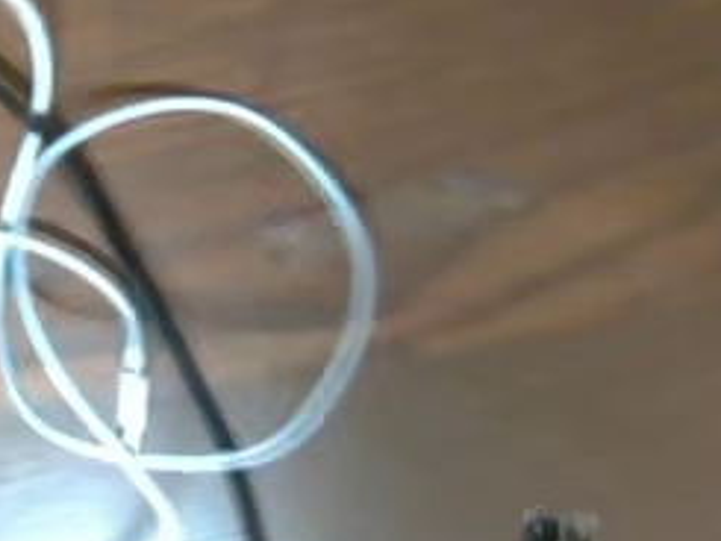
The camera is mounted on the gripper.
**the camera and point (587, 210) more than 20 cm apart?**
yes

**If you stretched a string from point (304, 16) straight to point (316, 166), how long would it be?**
Roughly 4.6 cm in a straight line.

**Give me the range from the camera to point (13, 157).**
That's 28.2 cm.

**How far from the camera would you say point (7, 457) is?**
29.2 cm.

